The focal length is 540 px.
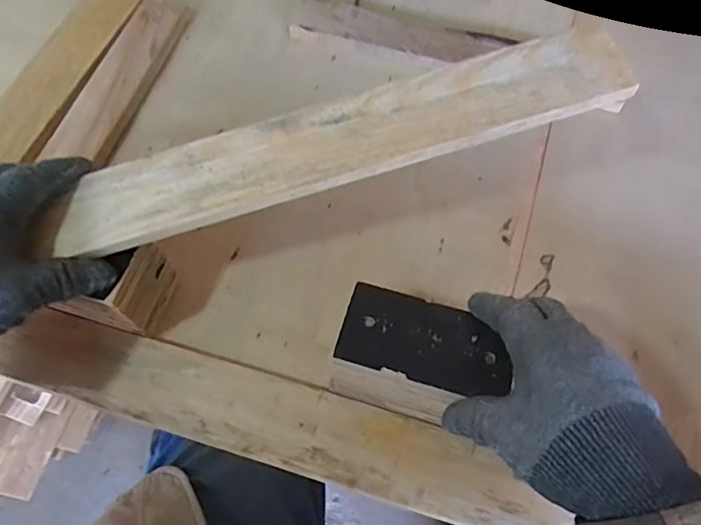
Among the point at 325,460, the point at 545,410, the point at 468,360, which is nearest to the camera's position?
the point at 545,410

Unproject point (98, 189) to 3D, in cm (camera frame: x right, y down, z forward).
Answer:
(-17.3, -5.0, 37.2)

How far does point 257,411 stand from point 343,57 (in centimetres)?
37.2

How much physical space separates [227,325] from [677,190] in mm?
438

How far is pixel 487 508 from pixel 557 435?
142 millimetres

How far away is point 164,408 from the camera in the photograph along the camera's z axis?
413 millimetres

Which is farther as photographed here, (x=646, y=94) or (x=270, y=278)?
(x=646, y=94)

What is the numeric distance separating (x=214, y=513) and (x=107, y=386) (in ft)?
0.470

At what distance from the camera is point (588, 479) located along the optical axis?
267 millimetres

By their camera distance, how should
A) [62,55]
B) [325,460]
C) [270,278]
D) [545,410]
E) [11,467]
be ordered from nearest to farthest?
[545,410], [325,460], [270,278], [62,55], [11,467]

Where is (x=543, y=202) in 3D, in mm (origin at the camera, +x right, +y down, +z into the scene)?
(183, -57, 514)

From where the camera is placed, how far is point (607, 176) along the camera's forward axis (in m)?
0.525

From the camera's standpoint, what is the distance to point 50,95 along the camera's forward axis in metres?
0.534

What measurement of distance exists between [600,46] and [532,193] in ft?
0.547

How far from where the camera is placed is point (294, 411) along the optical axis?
414 millimetres

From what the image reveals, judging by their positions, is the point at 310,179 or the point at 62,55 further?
the point at 62,55

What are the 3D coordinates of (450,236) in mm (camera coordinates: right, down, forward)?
(91, -24, 497)

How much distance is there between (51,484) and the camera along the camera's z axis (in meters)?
0.970

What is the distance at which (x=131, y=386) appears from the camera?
16.55 inches

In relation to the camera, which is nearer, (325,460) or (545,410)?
(545,410)

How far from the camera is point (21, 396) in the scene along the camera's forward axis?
31.62 inches

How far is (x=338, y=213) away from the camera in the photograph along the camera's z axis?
0.500m

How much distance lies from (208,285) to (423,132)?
0.759 feet
